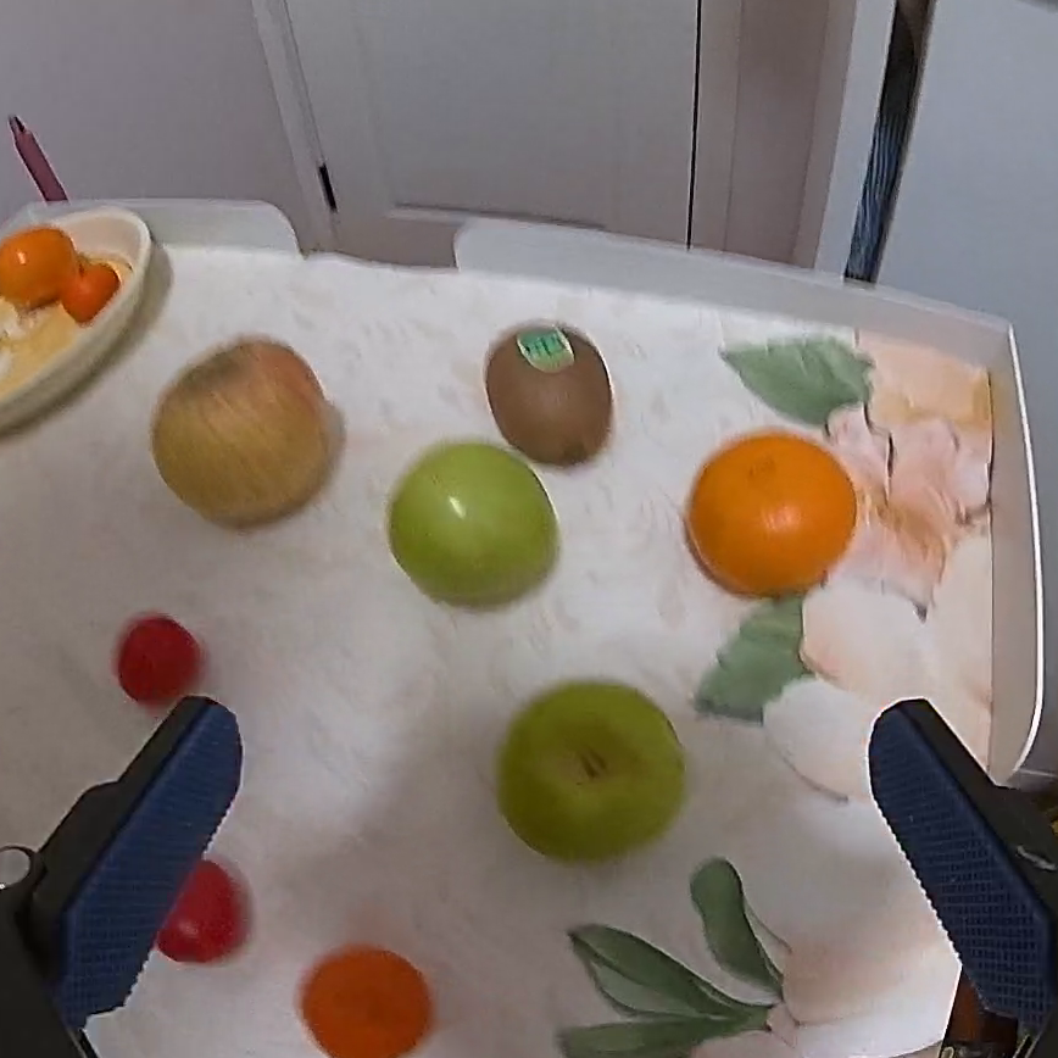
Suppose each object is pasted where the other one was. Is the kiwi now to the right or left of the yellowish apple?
left
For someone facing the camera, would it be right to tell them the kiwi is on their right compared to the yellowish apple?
no
